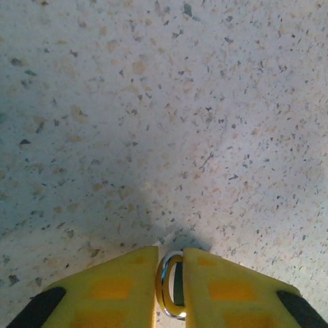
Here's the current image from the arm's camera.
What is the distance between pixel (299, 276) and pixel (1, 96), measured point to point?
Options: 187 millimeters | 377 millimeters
187 millimeters
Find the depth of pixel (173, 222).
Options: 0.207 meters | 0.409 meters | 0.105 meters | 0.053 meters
0.105 meters
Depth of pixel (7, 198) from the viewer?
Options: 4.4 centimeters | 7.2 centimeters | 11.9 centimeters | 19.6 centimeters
7.2 centimeters
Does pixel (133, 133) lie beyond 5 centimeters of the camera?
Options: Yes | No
Yes
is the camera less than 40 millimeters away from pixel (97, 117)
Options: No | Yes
No
